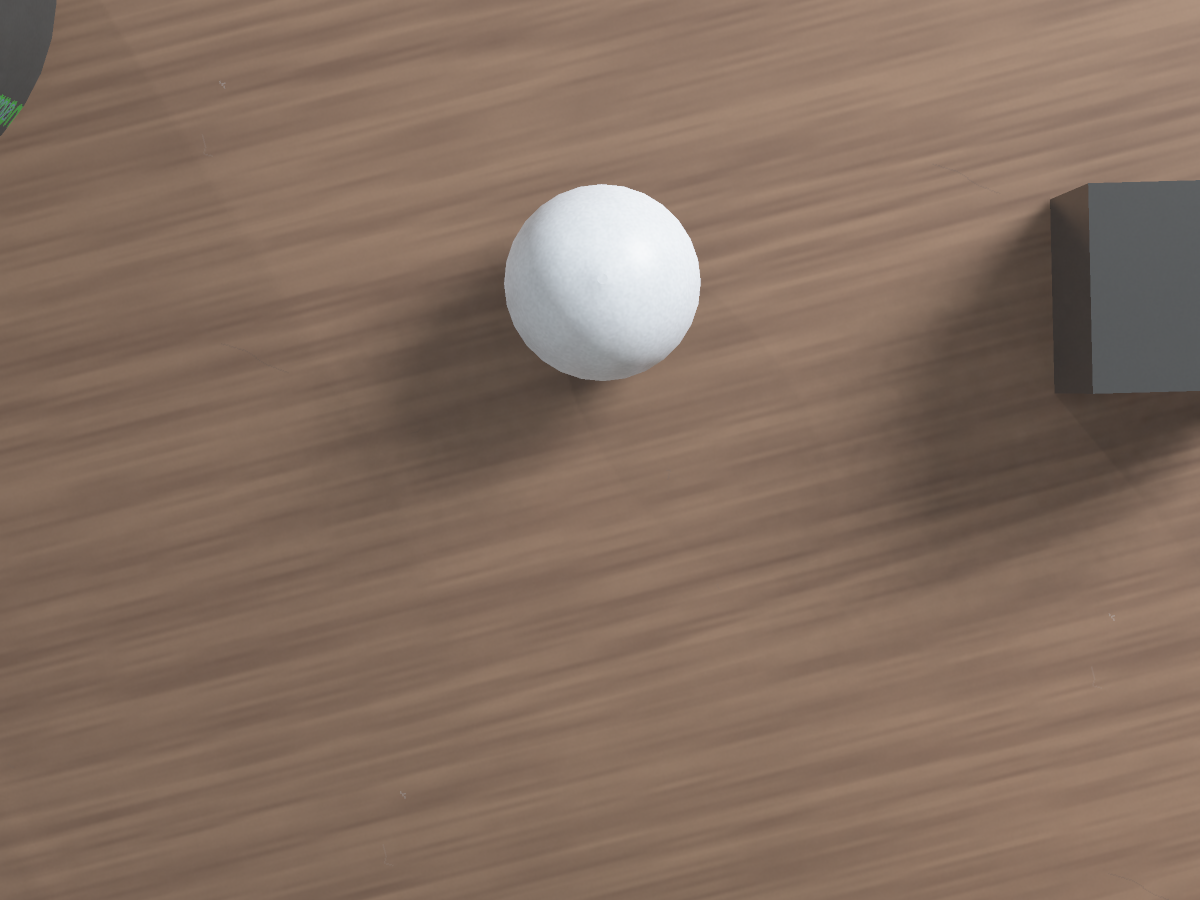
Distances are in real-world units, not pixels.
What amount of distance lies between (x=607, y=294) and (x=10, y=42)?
0.127 m

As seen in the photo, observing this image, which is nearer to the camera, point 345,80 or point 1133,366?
point 1133,366

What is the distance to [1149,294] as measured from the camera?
48.3cm

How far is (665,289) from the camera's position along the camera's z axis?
0.488 metres

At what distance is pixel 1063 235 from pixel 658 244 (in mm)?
86

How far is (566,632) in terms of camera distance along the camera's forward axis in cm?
52.5

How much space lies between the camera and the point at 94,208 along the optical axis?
523 millimetres

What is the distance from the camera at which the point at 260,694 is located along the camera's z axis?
1.725ft

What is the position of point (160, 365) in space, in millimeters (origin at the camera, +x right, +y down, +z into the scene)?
(-93, -18, 524)

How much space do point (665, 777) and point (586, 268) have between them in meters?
0.114

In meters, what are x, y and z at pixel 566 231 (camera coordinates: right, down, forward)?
(-0.007, -0.043, 0.487)

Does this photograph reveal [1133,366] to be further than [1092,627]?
No

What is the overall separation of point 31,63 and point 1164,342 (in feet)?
0.770

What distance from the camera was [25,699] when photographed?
0.526m

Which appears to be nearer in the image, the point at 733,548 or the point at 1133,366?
the point at 1133,366

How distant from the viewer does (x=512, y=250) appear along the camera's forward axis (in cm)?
49.9

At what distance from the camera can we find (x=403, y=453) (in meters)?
0.525

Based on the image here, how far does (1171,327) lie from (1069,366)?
0.029 meters

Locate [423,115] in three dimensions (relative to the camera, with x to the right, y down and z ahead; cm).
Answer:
(-3.7, -7.0, 52.3)

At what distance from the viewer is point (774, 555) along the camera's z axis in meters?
0.525

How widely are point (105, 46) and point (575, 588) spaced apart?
0.496ft
